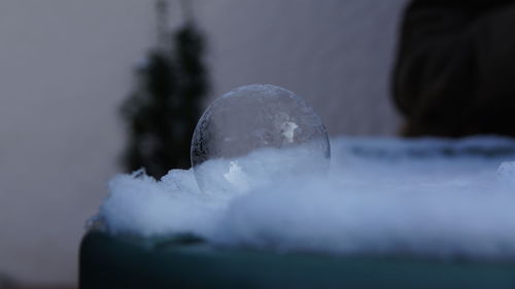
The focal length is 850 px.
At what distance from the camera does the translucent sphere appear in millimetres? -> about 332 millimetres
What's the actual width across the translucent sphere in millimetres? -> about 53 millimetres
